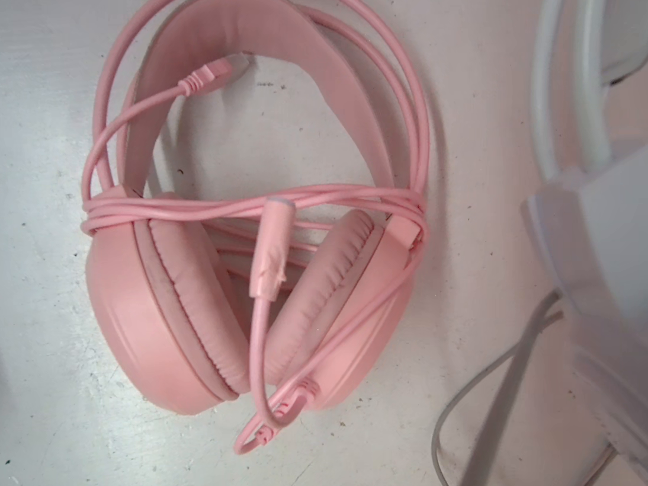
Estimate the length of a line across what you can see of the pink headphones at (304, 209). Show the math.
Physical span ≈ 15.9 cm
Edge pixels: (83, 204), (424, 212)
Span in the image = √((424 - 83)² + (212 - 204)²) = 341 px
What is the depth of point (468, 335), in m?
0.294
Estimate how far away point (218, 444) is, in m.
0.267
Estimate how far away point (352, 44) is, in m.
0.259
